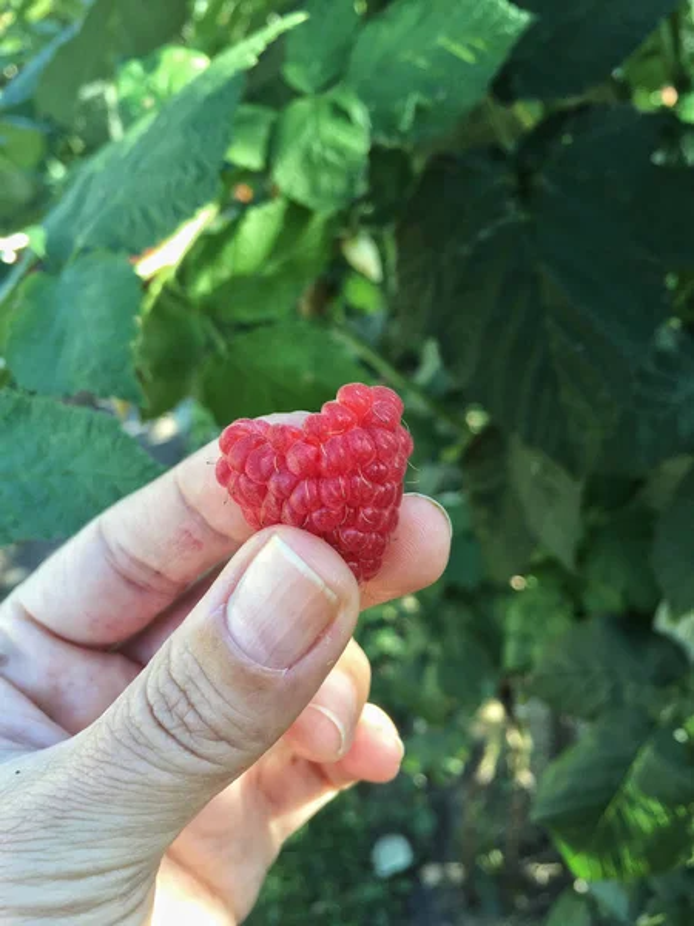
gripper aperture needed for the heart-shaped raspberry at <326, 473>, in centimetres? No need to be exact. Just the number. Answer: 2
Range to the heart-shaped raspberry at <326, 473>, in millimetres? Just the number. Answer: 149
